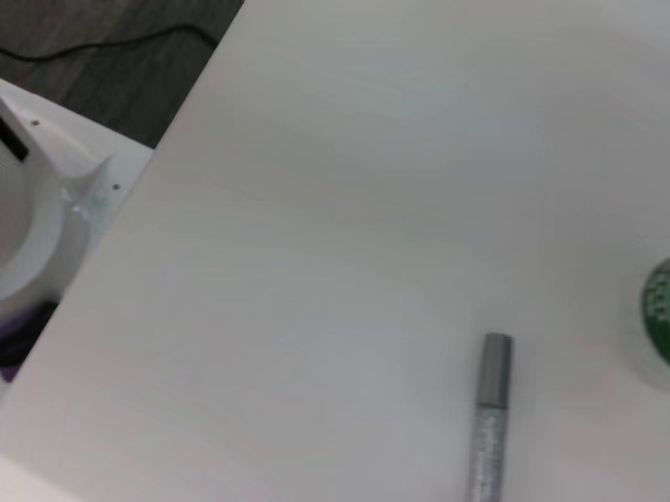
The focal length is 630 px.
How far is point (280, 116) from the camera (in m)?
0.318
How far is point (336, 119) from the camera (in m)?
0.320
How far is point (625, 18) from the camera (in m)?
0.357
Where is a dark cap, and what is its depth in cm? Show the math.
Pixel: (498, 345)
Edges: (492, 405), (499, 334)
Size in the image = √((499 − 492)² + (405 − 334)²) = 71 px
True size ≈ 3.3 cm
Distance from the camera = focal length × true size / size in the image = 630 × 3.3 / 71 = 29.3 cm
